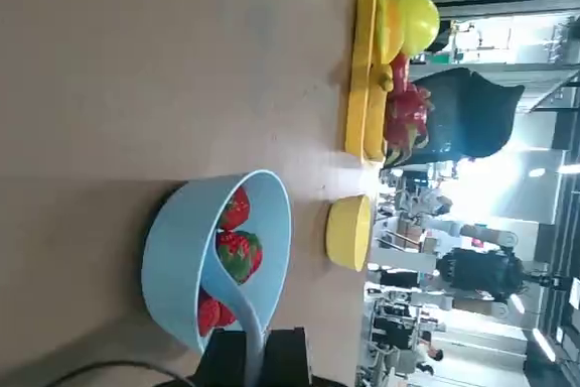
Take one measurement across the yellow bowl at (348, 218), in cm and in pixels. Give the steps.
Real size: about 10.1 cm
Opposite edges: (345, 266), (350, 197)
Apparent size = sqrt((350 - 345)^2 + (266 - 197)^2) = 69 px
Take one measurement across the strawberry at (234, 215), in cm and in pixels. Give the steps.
Real size: about 2.7 cm
Opposite edges: (226, 230), (246, 194)
Apparent size = sqrt((246 - 226)^2 + (230 - 194)^2) = 41 px
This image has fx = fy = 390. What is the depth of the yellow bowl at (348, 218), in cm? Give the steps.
Distance from the camera = focal length * real size / apparent size = 390 * 10.1 / 69 = 57.1 cm
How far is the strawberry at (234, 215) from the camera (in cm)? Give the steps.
Distance from the camera = focal length * real size / apparent size = 390 * 2.7 / 41 = 25.7 cm
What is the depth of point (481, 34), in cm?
558.1
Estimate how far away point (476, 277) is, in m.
2.265
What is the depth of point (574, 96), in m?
5.683
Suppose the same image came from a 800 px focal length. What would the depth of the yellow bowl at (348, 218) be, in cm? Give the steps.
Distance from the camera = focal length * real size / apparent size = 800 * 10.1 / 69 = 117.1 cm
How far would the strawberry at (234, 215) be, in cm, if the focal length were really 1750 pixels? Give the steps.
Distance from the camera = focal length * real size / apparent size = 1750 * 2.7 / 41 = 115.2 cm
